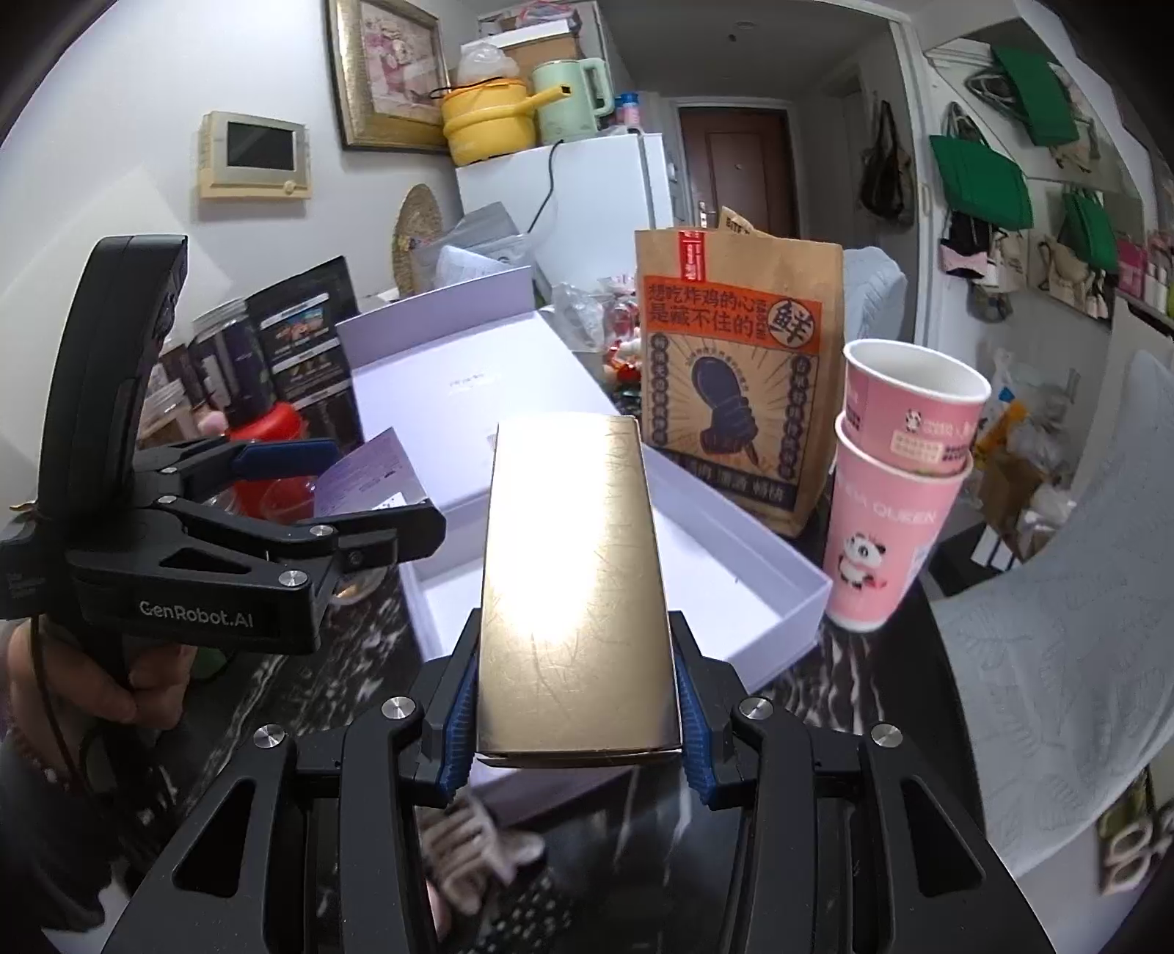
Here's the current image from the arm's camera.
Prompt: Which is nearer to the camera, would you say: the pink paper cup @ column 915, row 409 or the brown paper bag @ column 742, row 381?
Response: The pink paper cup is closest.

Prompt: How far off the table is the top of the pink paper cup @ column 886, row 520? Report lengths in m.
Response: Its top is 0.127 m up.

